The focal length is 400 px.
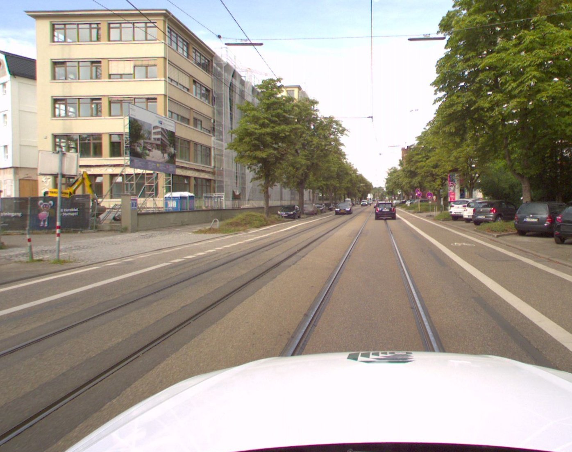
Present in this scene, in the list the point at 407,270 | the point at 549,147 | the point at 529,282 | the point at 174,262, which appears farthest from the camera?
the point at 549,147

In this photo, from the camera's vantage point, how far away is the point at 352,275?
7902 mm

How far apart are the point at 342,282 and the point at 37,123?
48.6m

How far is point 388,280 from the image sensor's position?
288 inches

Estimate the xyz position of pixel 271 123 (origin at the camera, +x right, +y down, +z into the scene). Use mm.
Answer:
(-945, -8684, 34554)

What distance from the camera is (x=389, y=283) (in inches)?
277

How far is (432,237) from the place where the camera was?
15.7m

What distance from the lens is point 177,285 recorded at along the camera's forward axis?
8153 millimetres

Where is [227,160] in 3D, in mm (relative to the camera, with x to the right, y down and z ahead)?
(-7191, -8931, 56494)

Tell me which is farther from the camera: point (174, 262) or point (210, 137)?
point (210, 137)

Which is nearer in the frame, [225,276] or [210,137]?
[225,276]

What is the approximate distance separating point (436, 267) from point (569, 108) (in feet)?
42.0

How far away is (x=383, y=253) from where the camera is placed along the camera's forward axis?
11.1 metres

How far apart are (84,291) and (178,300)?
7.21 ft

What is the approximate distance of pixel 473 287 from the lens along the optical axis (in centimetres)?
648

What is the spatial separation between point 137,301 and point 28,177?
5872 centimetres

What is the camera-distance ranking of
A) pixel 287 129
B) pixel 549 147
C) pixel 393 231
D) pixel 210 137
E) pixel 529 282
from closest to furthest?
pixel 529 282, pixel 393 231, pixel 549 147, pixel 287 129, pixel 210 137

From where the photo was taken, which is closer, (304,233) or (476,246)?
(476,246)

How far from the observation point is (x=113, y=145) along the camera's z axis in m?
55.6

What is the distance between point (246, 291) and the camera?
7336mm

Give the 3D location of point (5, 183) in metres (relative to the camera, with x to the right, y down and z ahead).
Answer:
(-33.25, -5.47, 58.00)

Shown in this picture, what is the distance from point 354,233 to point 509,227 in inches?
284

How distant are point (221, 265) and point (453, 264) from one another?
5677 mm
